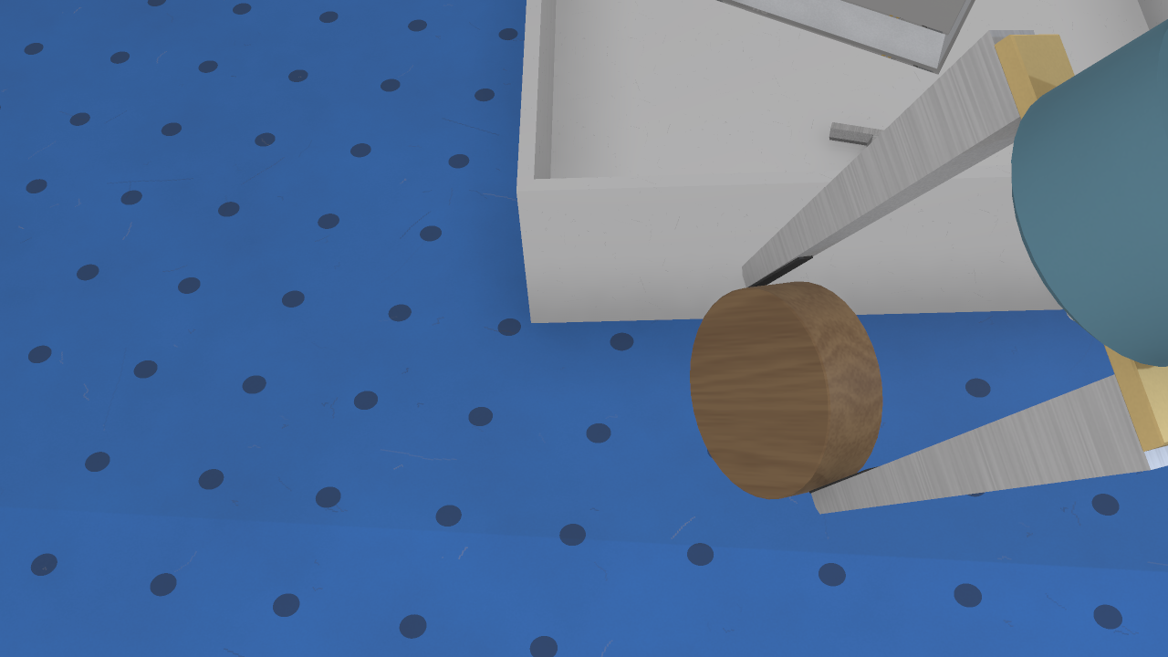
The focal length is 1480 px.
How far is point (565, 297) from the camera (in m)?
0.600
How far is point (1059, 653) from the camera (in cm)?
50.2
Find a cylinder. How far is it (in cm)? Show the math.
Pixel: (785, 389)
Edge pixels: (765, 285), (807, 492)
Span in pixels = √((807 - 765)² + (492 - 285)²) = 211 px
True span ≈ 6.0 cm
Depth = focal length · true span / span in pixels = 1480 · 6.0 / 211 = 42.1 cm
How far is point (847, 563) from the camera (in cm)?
53.0
